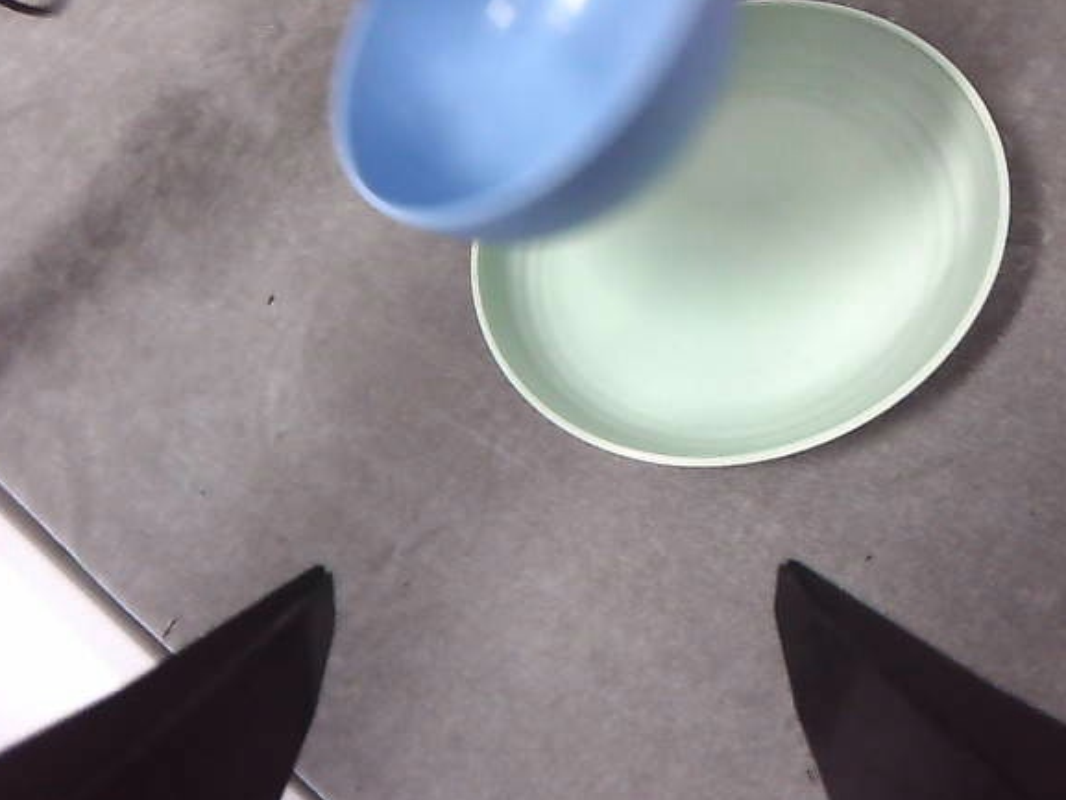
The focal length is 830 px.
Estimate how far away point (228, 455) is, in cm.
38.3
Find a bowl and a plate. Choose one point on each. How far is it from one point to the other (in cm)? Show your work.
Bowl: at (531, 89), depth ≈ 30.9 cm
Plate: at (762, 265), depth ≈ 32.8 cm
Difference across the image ≈ 11.0 cm
Depth difference = 32.8 − 30.9 = 1.9 cm
Total distance = √(difference across the image² + depth difference²) = √(11.0² + 1.9²) = 11.2 cm
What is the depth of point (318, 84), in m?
0.45
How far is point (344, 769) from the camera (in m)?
0.31
